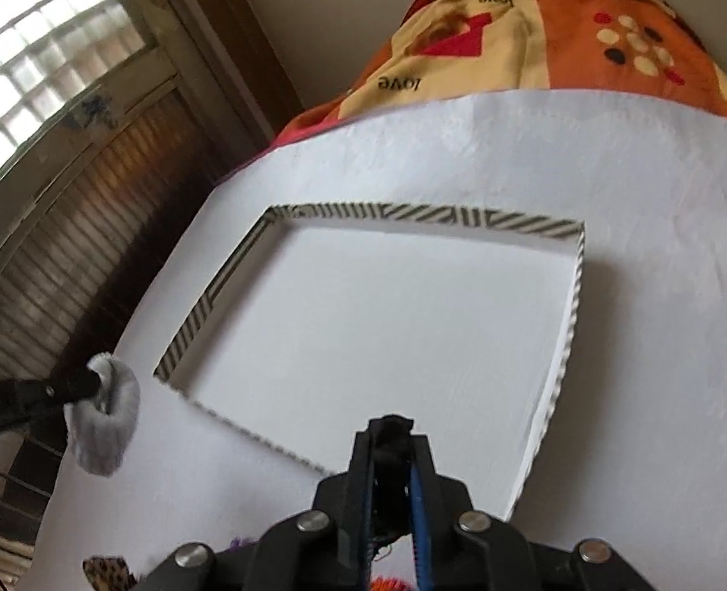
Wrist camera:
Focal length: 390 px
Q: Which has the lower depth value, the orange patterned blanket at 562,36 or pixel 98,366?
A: Pixel 98,366.
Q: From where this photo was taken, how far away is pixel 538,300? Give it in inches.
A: 10.6 inches.
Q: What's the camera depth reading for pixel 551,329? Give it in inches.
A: 9.9 inches.
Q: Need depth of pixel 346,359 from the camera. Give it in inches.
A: 11.8 inches.
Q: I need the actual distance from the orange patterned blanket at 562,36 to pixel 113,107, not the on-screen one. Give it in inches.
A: 26.0 inches.
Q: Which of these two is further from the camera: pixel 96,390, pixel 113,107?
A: Pixel 113,107.
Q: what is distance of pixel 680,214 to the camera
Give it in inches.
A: 10.0 inches.
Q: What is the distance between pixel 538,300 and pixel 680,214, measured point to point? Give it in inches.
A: 6.6 inches.
